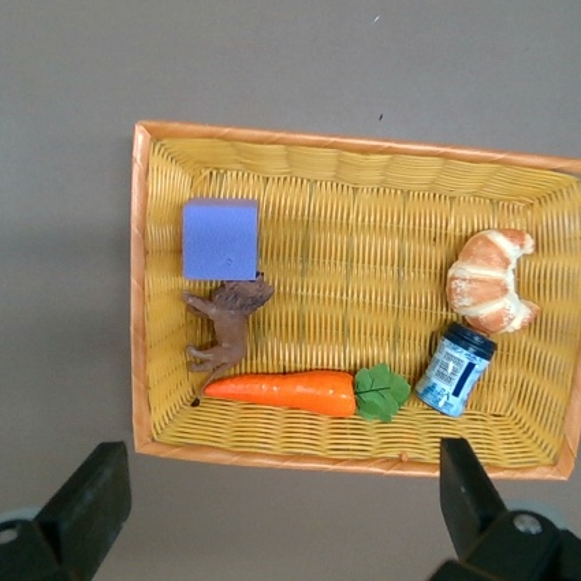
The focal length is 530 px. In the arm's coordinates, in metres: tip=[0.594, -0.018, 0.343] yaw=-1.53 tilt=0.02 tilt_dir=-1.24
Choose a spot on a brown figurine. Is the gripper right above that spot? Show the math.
Brown figurine: pixel (238, 300)
Spot straight below the gripper: (300, 279)
Gap right in the image ≈ -0.055 m
Gap up in the image ≈ -0.013 m
Image right, in the arm's axes = (cos(yaw), sin(yaw)) = (cos(-1.53), sin(-1.53)) = (0.041, -0.999)
Image up, in the arm's axes = (-sin(yaw), cos(yaw)) = (0.999, 0.041)
Move = gap right × image right + gap up × image up = -0.055 × (0.041, -0.999) + (-0.013) × (0.999, 0.041) = (-0.015, 0.054) m
New position = tip + move = (0.594, -0.018) + (-0.015, 0.054) = (0.579, 0.036) m
Length of the move = √((-0.015)² + 0.054²) = 0.056 m
Lined up (within 0.02 m)? 0.056 ≥ 0.02, so no
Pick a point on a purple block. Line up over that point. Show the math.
Purple block: pixel (219, 226)
Spot straight below the gripper: (300, 279)
Gap right in the image ≈ -0.063 m
Gap up in the image ≈ 0.054 m
Image right, in the arm's axes = (cos(yaw), sin(yaw)) = (cos(-1.53), sin(-1.53)) = (0.041, -0.999)
Image up, in the arm's axes = (-sin(yaw), cos(yaw)) = (0.999, 0.041)
Move = gap right × image right + gap up × image up = -0.063 × (0.041, -0.999) + 0.054 × (0.999, 0.041) = (0.051, 0.065) m
New position = tip + move = (0.594, -0.018) + (0.051, 0.065) = (0.645, 0.047) m
Length of the move = √(0.051² + 0.065²) = 0.083 m
Lined up to begin with (within 0.02 m)? 0.083 ≥ 0.02, so no
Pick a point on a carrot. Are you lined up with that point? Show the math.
Carrot: pixel (326, 393)
Spot straight below the gripper: (300, 279)
Gap right in the image ≈ 0.022 m
Gap up in the image ≈ -0.101 m
Image right, in the arm's axes = (cos(yaw), sin(yaw)) = (cos(-1.53), sin(-1.53)) = (0.041, -0.999)
Image up, in the arm's axes = (-sin(yaw), cos(yaw)) = (0.999, 0.041)
Move = gap right × image right + gap up × image up = 0.022 × (0.041, -0.999) + (-0.101) × (0.999, 0.041) = (-0.100, -0.026) m
New position = tip + move = (0.594, -0.018) + (-0.100, -0.026) = (0.494, -0.044) m
Length of the move = √((-0.100)² + (-0.026)²) = 0.103 m
Lined up (within 0.02 m)? 0.103 ≥ 0.02, so no
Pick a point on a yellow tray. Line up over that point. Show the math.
Yellow tray: pixel (368, 219)
Spot straight below the gripper: (300, 279)
Gap right in the image ≈ 0.064 m
Gap up in the image ≈ 0.054 m
Image right, in the arm's axes = (cos(yaw), sin(yaw)) = (cos(-1.53), sin(-1.53)) = (0.041, -0.999)
Image up, in the arm's axes = (-sin(yaw), cos(yaw)) = (0.999, 0.041)
Move = gap right × image right + gap up × image up = 0.064 × (0.041, -0.999) + 0.054 × (0.999, 0.041) = (0.057, -0.062) m
New position = tip + move = (0.594, -0.018) + (0.057, -0.062) = (0.651, -0.080) m
Length of the move = √(0.057² + (-0.062)²) = 0.084 m
Lined up to begin with (within 0.02 m)? 0.084 ≥ 0.02, so no
